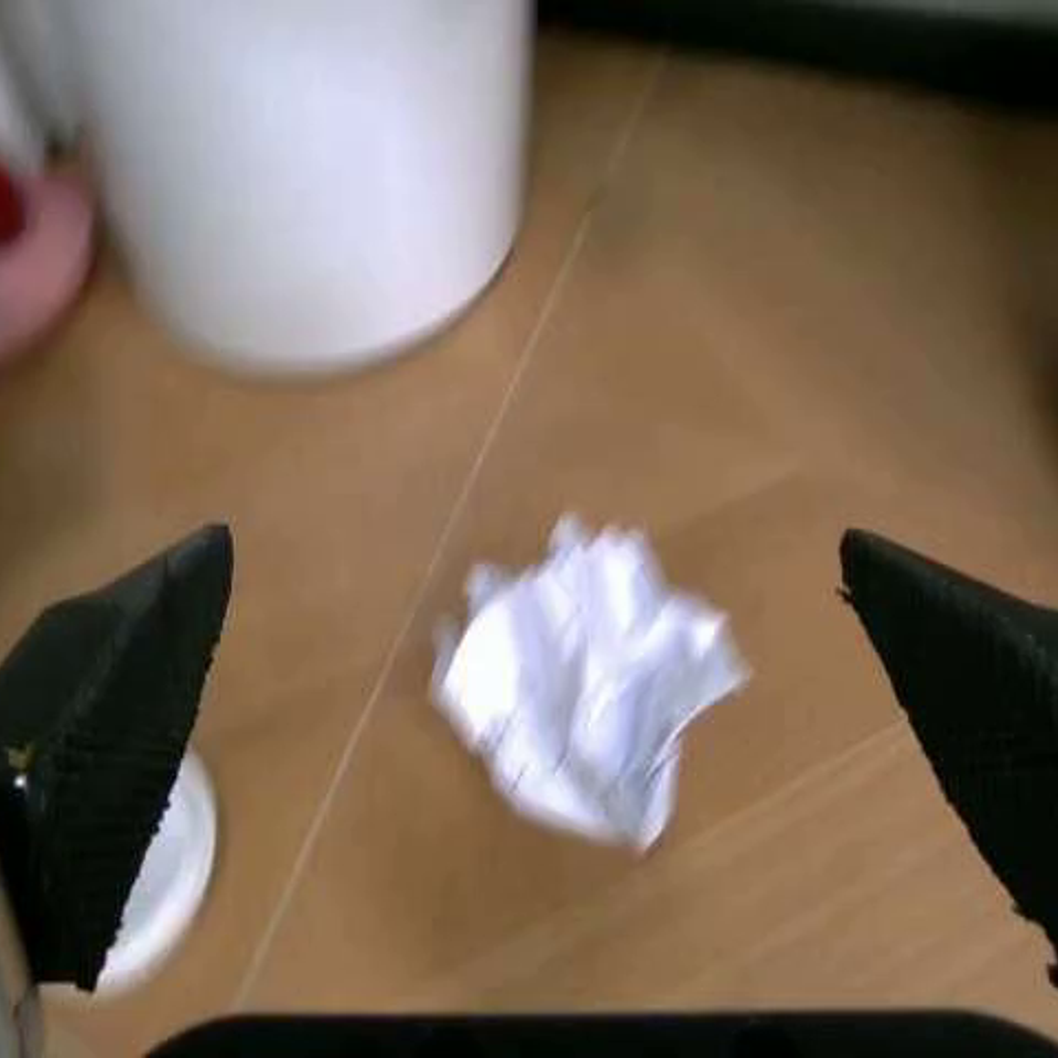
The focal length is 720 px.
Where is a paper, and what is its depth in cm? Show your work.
Position in the image: (585, 673)
Edge pixels: (466, 610), (685, 730)
Apparent size = √((685 - 466)² + (730 - 610)²) = 250 px
Real size ≈ 11.7 cm
Depth = focal length · real size / apparent size = 720 · 11.7 / 250 = 33.7 cm
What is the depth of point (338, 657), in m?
0.429
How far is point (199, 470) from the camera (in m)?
0.510
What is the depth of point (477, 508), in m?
0.480
